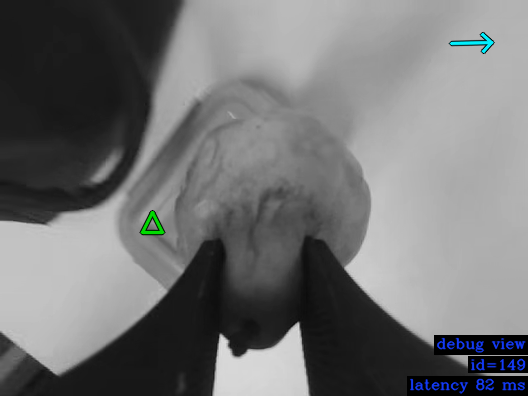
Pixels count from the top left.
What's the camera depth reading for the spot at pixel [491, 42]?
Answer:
~0.299 m.
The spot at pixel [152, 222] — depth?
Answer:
~0.274 m.
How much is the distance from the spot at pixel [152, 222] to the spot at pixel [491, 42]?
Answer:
~0.277 m.
